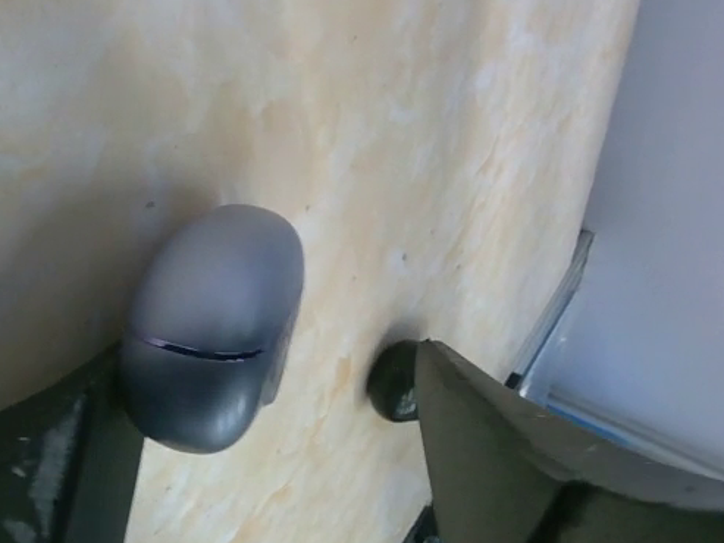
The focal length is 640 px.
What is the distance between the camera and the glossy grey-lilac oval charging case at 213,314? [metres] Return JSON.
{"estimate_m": 0.118}
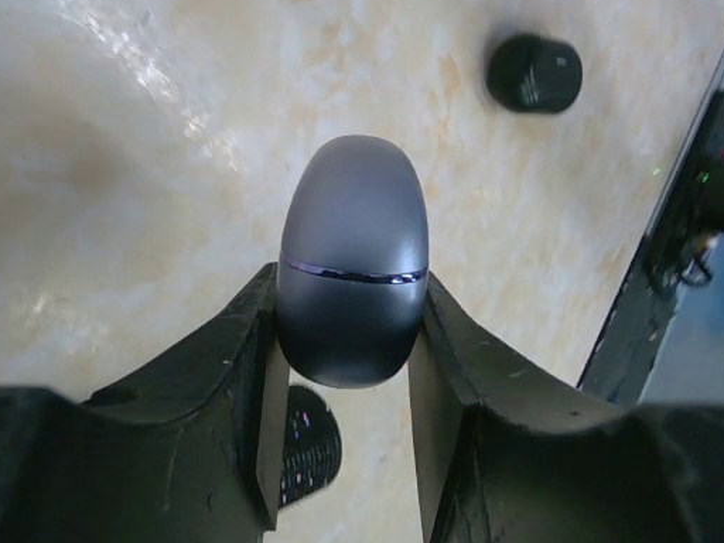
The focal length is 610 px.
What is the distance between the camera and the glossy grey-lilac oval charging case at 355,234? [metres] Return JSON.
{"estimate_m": 0.102}
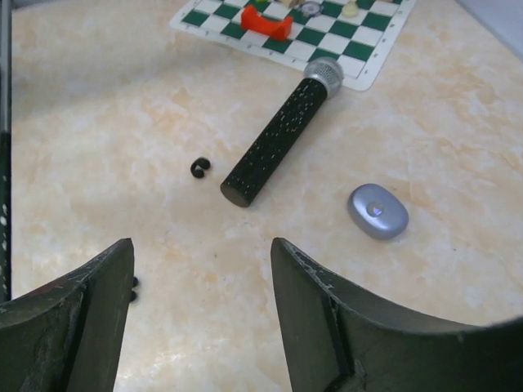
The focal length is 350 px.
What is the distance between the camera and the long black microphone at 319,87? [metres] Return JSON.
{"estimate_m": 0.432}
